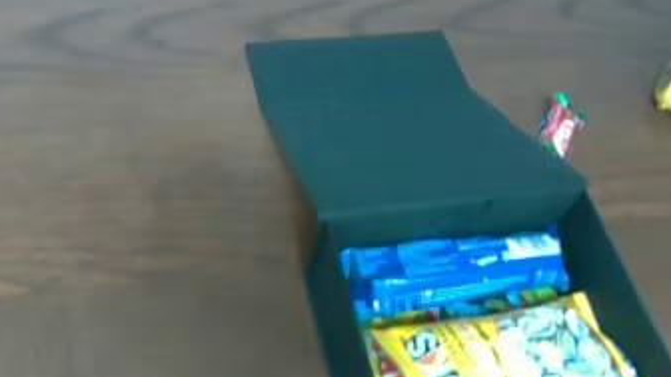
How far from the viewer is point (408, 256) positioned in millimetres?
454

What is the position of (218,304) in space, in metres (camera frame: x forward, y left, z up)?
(0.455, 0.084, -0.083)

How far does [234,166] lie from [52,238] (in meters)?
0.150

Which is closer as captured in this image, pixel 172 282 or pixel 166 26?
pixel 172 282

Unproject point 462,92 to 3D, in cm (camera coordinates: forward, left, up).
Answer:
(61.0, -11.5, 8.7)

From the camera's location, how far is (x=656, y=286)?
534mm

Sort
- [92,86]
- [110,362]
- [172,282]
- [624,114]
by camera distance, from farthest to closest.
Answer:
[624,114] > [92,86] > [172,282] > [110,362]

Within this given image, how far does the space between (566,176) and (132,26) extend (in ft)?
1.291

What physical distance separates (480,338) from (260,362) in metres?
0.147

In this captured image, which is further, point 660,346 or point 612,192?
point 612,192

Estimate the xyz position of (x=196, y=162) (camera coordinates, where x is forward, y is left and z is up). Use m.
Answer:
(0.519, 0.113, 0.021)

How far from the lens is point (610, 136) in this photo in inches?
24.39

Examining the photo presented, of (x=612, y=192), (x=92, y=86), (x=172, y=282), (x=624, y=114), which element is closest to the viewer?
(x=172, y=282)

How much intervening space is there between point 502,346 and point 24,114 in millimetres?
406

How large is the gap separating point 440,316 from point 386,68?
0.253 m

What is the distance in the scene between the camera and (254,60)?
590 mm

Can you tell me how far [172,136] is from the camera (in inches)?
20.83

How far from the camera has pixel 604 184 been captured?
585mm

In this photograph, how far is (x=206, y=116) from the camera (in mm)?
547

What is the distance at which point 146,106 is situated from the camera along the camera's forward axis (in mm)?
541

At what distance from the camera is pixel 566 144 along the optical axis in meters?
0.572

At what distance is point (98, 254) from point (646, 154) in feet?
1.598

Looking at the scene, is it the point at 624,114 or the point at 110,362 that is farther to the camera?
the point at 624,114
